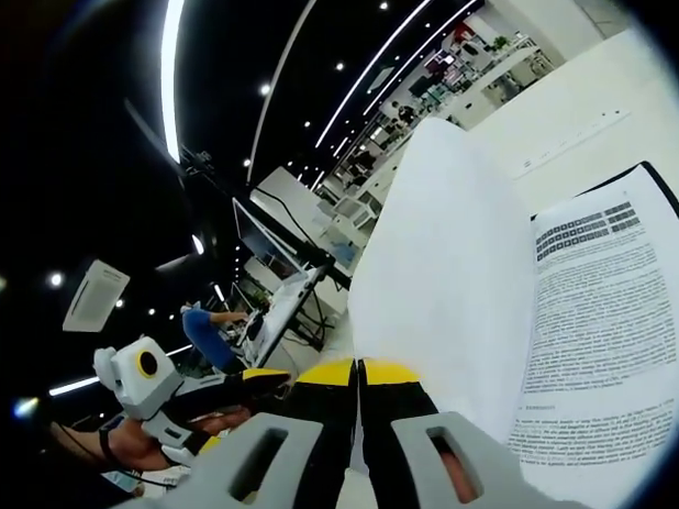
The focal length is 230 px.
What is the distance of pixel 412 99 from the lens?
448.2 cm

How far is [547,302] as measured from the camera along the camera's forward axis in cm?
13.6

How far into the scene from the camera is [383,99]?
4.913 m

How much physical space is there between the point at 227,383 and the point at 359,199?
10.596ft

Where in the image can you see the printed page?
(597,310)

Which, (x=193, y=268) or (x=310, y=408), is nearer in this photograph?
(x=310, y=408)

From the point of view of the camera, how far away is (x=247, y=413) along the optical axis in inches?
7.61

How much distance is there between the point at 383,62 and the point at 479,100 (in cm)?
442.9

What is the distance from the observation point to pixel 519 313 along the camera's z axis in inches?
5.94

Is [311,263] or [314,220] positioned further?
[314,220]

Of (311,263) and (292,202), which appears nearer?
(311,263)

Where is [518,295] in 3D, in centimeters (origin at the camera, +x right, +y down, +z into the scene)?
(15.8, 3.5, 16.0)

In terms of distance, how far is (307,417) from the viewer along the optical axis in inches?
2.45

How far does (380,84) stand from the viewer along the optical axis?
465.4 centimetres

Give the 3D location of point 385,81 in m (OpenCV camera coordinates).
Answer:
(1.081, -4.397, 4.630)

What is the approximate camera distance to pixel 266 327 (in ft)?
2.023

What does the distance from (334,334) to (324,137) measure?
5.597 meters

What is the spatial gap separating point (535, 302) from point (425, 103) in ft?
18.871
